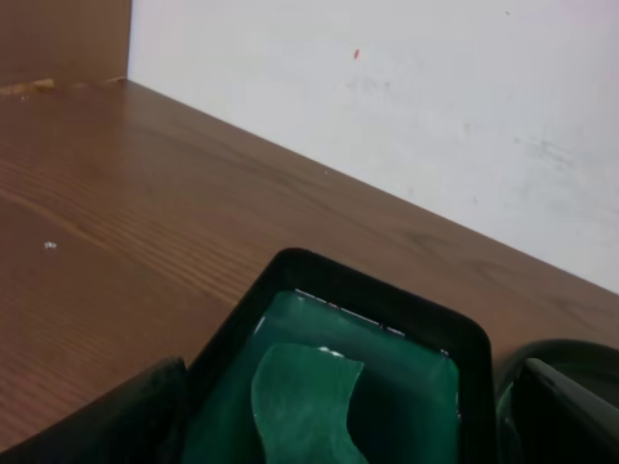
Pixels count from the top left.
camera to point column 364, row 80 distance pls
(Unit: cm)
55.9 centimeters
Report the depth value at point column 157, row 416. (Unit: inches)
3.4 inches
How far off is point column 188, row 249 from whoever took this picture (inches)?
15.3 inches
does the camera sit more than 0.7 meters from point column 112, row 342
nope
